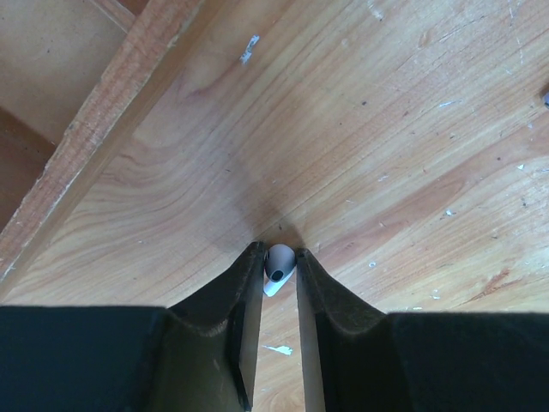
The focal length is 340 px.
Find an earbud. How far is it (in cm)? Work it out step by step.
Location: (278, 263)
Endpoints: (279, 289), (281, 243)
Apparent size = sqrt((281 - 279)^2 + (289 - 243)^2) = 46 px
True size: about 2.1 cm
Distance from the camera = focal length * true size / apparent size = 340 * 2.1 / 46 = 15.5 cm
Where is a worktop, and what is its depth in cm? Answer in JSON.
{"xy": [404, 129], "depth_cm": 11.5}
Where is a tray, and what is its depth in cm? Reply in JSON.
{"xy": [94, 154], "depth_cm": 7.7}
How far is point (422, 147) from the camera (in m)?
0.12
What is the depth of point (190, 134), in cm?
12.0
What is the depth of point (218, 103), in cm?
11.3
